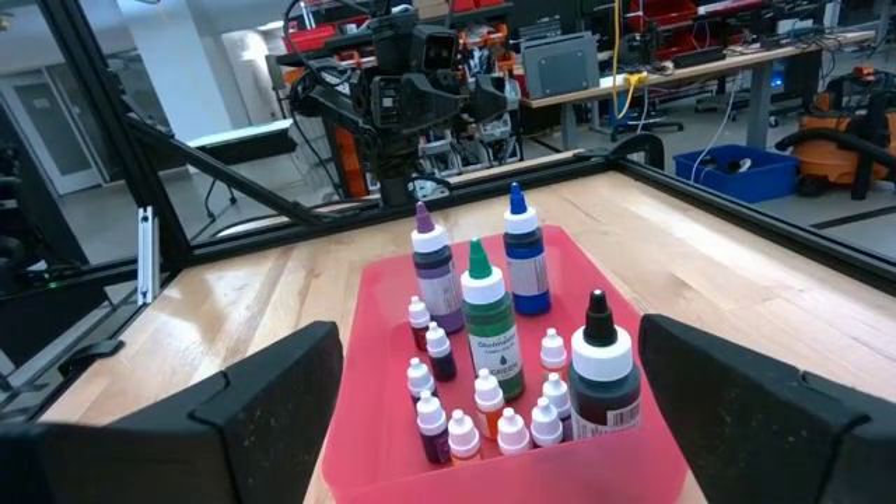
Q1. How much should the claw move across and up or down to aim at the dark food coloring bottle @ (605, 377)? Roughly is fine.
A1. Right by 0.06 meters and down by 0.07 meters.

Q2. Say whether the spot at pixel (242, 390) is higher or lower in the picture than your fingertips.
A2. Lower.

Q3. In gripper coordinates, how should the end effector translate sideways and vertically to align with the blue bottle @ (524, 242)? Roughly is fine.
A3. Right by 0.05 meters and down by 0.07 meters.

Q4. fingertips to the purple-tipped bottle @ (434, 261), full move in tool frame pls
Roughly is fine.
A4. Left by 0.02 meters, down by 0.08 meters and forward by 0.26 meters.

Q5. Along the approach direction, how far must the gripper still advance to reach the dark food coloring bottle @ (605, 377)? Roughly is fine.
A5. 0.07 meters.

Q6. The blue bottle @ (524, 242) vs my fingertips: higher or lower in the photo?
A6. Higher.

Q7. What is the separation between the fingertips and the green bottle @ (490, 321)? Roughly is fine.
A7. 0.18 meters.

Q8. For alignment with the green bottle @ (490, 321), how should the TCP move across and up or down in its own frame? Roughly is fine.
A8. Right by 0.01 meters and down by 0.09 meters.

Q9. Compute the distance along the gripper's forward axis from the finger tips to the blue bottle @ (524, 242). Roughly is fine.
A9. 0.27 meters.

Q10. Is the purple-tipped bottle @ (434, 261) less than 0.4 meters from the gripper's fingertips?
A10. Yes.

